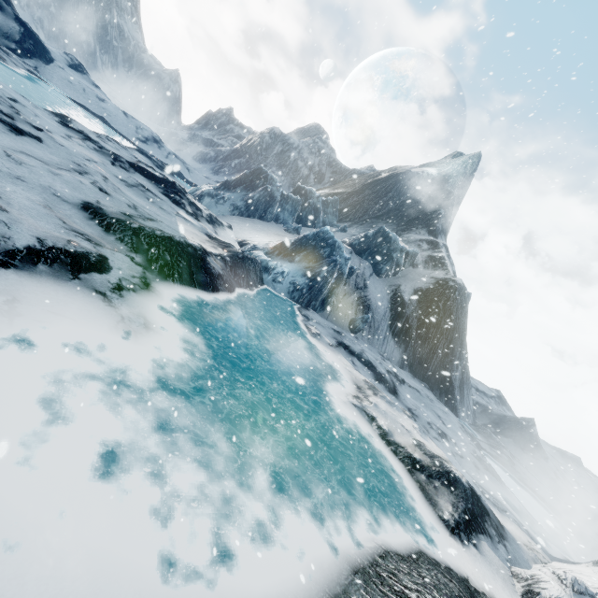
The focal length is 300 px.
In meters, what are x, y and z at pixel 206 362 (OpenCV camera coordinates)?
(-2.47, 1.69, 8.02)

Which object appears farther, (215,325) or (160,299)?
(215,325)

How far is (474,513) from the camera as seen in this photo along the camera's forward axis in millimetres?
9641

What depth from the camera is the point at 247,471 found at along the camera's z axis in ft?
19.1

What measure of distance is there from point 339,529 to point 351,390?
7.59m

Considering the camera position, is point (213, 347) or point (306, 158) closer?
point (213, 347)

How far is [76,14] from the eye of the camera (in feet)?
224

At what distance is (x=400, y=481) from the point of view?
9.39 m

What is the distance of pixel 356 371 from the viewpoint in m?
16.4

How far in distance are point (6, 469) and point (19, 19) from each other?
57683 millimetres

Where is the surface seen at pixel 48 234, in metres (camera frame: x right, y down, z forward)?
(-5.93, -1.51, 7.07)

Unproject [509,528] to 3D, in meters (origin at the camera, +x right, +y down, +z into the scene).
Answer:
(8.10, 8.82, 11.50)

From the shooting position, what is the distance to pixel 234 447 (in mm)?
6152

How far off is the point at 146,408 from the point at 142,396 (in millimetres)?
284

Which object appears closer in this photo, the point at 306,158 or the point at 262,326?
the point at 262,326

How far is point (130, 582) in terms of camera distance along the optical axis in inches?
130

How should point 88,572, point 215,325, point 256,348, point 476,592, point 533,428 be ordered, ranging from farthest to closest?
point 533,428 → point 256,348 → point 215,325 → point 476,592 → point 88,572

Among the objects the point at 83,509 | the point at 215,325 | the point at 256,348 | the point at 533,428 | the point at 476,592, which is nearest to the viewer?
the point at 83,509

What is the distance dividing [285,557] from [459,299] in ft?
103

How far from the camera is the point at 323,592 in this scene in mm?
4461

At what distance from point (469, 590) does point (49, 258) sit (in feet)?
38.2

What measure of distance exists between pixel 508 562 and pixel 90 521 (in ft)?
37.9

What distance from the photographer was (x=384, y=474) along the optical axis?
9.34 m
